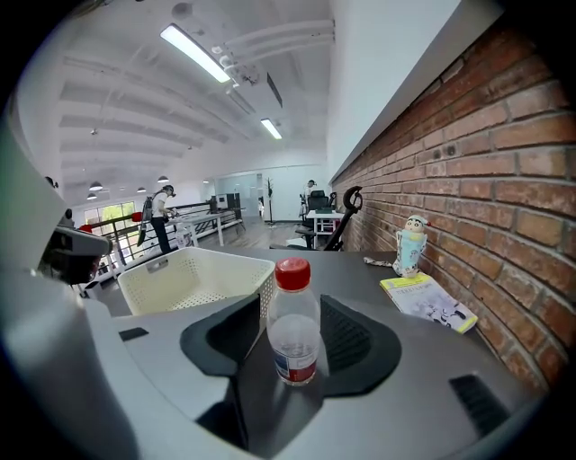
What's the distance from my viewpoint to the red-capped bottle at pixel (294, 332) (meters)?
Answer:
Roughly 0.117 m.
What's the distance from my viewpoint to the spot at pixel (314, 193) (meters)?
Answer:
Roughly 3.277 m.
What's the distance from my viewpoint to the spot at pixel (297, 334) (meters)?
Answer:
Roughly 0.116 m.
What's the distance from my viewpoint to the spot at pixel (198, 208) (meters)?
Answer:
Roughly 3.935 m.
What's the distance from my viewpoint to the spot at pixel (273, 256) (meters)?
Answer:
Roughly 0.643 m.
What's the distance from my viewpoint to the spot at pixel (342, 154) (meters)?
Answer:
Roughly 1.469 m.
